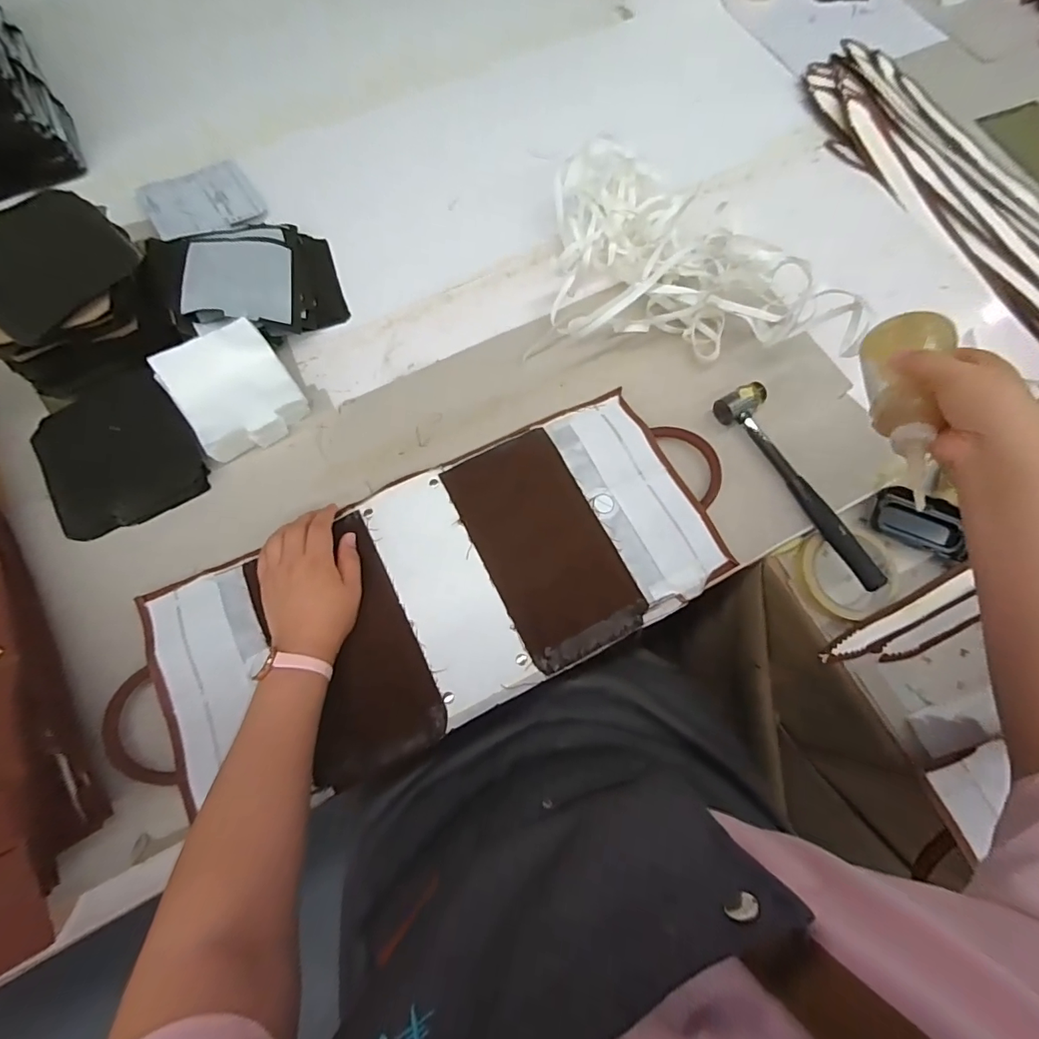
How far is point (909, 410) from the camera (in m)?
0.380
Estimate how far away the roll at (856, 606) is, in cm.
49.8
